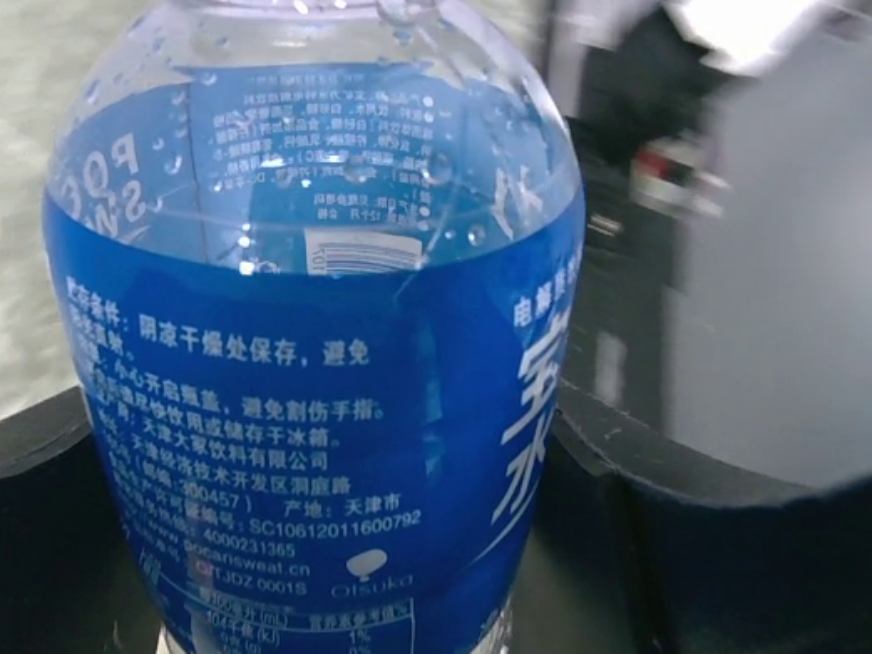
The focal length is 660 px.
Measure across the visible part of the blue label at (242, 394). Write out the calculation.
True size ≈ 5.3 cm
Endpoints: (75, 358), (543, 460)
Size in the image = √((543 − 75)² + (460 − 358)²) = 479 px
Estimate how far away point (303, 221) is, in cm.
5.3
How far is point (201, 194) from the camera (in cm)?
5.5
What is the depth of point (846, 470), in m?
0.506
